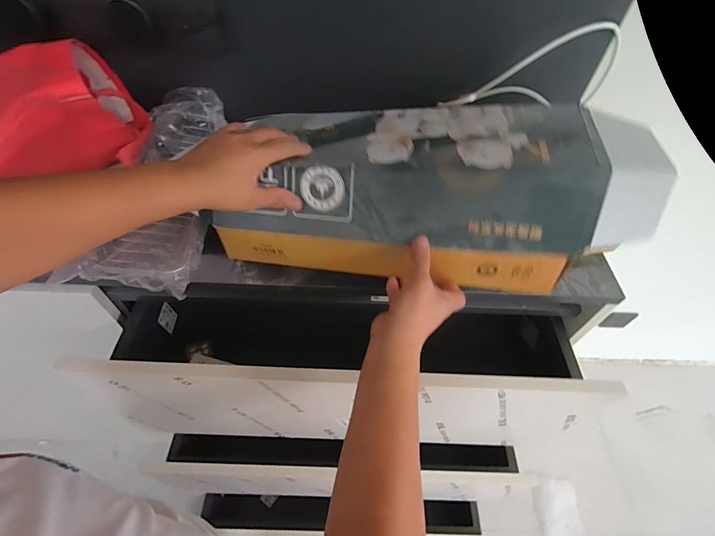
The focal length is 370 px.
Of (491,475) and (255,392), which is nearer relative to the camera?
(255,392)

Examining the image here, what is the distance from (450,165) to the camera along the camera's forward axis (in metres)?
0.40

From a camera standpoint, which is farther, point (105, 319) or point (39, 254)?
point (105, 319)

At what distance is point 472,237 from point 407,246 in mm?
71

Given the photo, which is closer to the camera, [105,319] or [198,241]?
[198,241]

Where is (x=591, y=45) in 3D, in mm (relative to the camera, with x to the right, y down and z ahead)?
(357, -340, 563)

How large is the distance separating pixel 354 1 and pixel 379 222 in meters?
0.44

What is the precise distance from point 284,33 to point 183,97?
202 mm

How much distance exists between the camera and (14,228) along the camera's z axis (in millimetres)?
284

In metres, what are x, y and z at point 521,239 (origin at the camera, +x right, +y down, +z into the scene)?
(0.176, -0.031, 0.397)

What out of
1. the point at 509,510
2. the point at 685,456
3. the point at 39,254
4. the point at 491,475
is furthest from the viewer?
the point at 685,456

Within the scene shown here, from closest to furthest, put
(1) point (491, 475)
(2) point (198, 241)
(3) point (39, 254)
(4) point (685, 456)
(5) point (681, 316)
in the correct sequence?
1. (3) point (39, 254)
2. (2) point (198, 241)
3. (1) point (491, 475)
4. (4) point (685, 456)
5. (5) point (681, 316)

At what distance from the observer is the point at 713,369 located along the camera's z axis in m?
1.58

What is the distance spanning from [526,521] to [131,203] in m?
1.41

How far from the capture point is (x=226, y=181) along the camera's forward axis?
15.12 inches

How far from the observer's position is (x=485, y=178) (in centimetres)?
38.4

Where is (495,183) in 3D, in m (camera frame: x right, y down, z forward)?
(0.142, -0.087, 0.380)

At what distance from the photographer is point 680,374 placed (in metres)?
1.53

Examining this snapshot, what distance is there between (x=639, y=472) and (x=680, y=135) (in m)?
1.40

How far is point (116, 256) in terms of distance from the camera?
0.44m

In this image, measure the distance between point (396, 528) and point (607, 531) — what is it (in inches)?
54.61

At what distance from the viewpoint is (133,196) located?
1.100 ft

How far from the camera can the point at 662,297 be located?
63.57 inches
